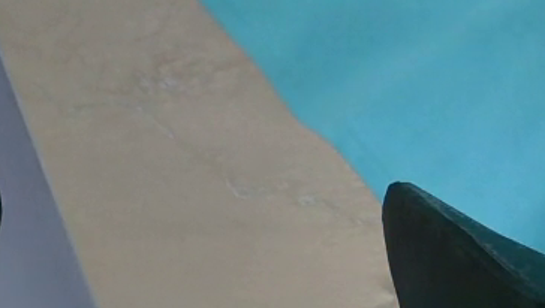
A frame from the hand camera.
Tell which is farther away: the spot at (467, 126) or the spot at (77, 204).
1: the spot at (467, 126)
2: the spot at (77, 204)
2
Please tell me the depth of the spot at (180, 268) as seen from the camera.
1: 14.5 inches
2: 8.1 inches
1
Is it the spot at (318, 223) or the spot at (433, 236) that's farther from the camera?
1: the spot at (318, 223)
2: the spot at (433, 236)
1
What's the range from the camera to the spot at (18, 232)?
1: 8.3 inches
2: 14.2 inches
2
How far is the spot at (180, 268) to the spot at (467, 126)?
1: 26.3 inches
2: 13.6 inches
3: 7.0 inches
3
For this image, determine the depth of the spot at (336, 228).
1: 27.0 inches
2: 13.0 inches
2
